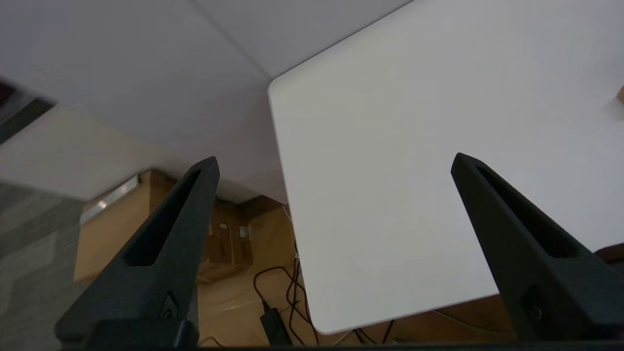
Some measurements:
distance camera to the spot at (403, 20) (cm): 68
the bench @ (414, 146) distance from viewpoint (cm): 58
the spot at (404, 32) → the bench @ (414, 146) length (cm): 27
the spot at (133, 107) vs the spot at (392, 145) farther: spot at (133, 107)
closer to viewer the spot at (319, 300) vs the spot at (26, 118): spot at (319, 300)
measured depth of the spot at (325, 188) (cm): 64
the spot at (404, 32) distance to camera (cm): 67
